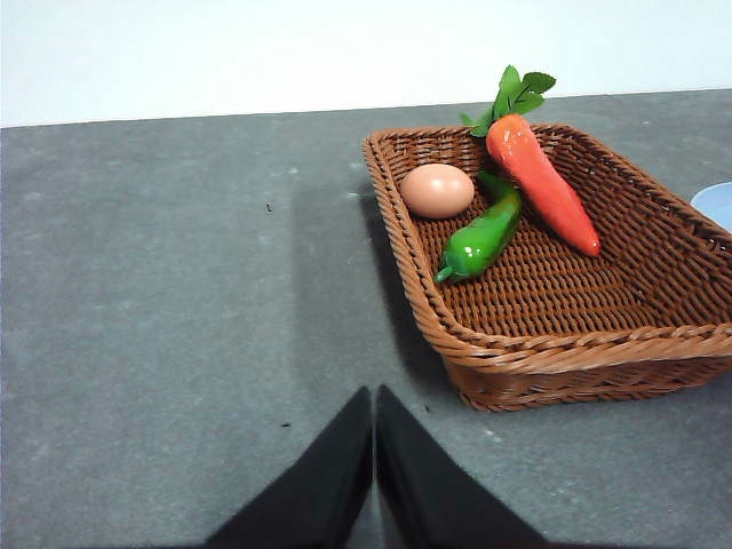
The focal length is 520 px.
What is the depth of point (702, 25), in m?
0.764
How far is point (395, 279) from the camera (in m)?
0.379
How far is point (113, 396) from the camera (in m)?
0.284
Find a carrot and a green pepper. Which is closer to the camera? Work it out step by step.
Carrot: at (540, 176), depth ≈ 40.5 cm
Green pepper: at (483, 237), depth ≈ 34.6 cm
Comparison: 34.6 < 40.5
Closer: green pepper
